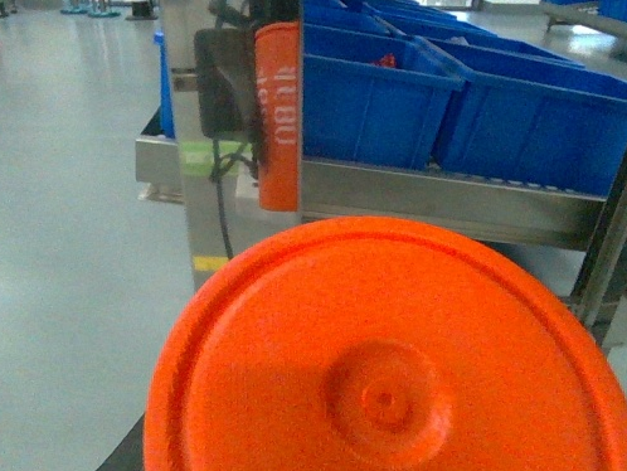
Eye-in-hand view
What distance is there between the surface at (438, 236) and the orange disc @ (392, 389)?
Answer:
2.3 centimeters.
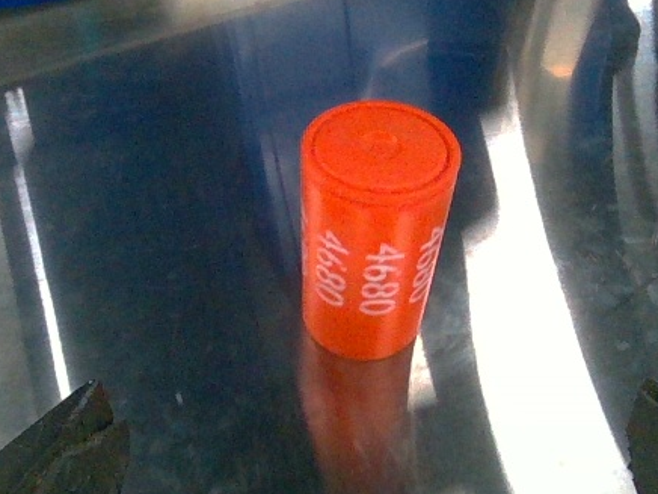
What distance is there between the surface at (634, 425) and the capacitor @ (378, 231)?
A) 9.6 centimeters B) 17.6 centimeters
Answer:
A
